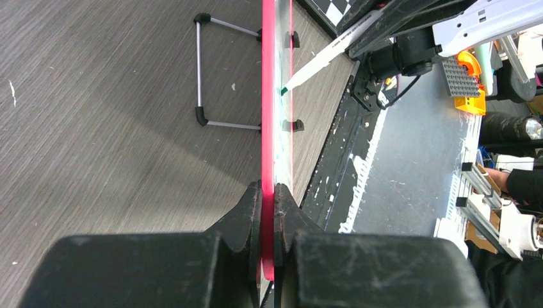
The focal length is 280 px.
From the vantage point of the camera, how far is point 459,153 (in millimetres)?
810

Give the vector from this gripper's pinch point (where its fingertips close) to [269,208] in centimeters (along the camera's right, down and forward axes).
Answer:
(0.2, 0.2, -4.4)

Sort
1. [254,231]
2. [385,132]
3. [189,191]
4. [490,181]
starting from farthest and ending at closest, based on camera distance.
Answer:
[490,181], [385,132], [189,191], [254,231]

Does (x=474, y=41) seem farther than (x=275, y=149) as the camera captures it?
Yes

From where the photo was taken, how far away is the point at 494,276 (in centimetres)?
88.3

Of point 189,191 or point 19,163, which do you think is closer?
point 19,163

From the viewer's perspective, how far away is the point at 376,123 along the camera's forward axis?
0.590 metres

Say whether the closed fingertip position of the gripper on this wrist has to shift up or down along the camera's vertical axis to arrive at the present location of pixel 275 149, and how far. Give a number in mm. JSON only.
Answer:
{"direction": "up", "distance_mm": 21}

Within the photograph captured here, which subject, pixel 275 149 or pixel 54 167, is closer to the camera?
pixel 275 149

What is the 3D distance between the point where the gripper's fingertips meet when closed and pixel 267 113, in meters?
0.042

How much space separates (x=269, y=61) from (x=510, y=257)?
1.162 m

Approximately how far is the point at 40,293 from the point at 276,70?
12.8cm

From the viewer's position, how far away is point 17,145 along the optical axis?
263 mm

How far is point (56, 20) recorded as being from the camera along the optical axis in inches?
11.33

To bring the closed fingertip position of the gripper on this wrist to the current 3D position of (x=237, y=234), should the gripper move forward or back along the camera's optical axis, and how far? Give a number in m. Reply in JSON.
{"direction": "back", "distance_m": 0.070}

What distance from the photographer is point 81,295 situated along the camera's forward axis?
30mm

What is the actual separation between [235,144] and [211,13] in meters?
0.190

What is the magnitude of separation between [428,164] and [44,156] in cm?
75.9

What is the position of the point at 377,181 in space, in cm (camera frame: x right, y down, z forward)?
(22.1, 5.4, 57.4)

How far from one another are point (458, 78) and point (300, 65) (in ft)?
1.849

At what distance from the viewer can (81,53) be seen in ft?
0.976

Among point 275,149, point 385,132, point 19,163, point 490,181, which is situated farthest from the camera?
point 490,181

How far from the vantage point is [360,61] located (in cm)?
56.3

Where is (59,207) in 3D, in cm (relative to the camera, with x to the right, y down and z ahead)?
(-21.4, 5.2, 27.7)

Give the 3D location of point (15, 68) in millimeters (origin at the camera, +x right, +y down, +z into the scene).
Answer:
(-248, -85, 266)

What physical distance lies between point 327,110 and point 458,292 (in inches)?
19.58

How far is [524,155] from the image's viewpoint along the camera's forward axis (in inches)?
112.30
